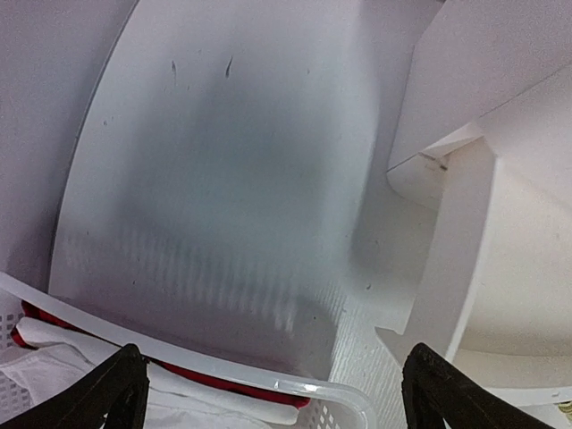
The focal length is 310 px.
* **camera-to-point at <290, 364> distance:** 27.1 cm
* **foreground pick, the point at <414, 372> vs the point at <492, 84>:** the point at <414, 372>
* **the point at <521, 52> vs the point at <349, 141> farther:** the point at <349, 141>
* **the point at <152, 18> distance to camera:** 29.9 cm
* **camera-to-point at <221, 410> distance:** 19.6 cm
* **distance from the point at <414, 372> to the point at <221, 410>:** 17.2 cm
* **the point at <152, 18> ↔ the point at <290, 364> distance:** 41.7 cm
